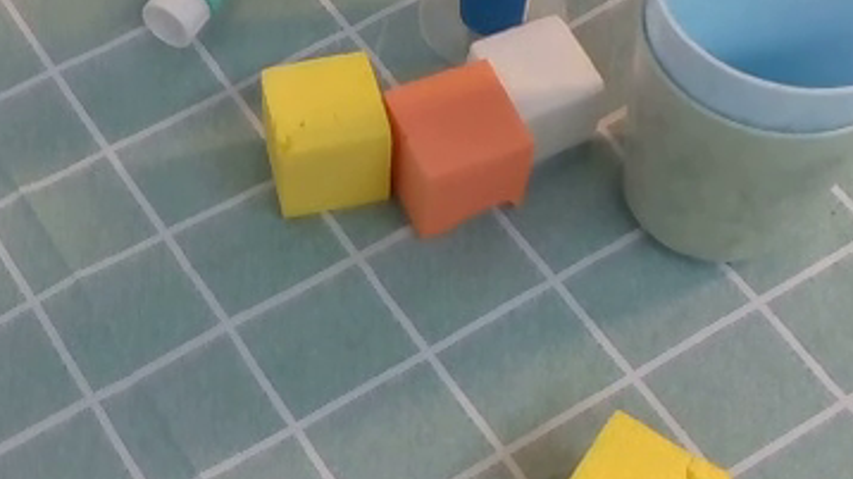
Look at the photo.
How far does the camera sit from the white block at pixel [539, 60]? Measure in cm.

45.9 centimeters.

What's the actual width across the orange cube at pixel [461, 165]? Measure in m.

0.041 meters.

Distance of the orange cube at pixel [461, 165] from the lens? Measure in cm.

43.3 centimeters.

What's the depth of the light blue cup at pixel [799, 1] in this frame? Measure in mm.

422 millimeters.

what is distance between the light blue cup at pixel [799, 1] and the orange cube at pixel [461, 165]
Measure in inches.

4.2 inches.

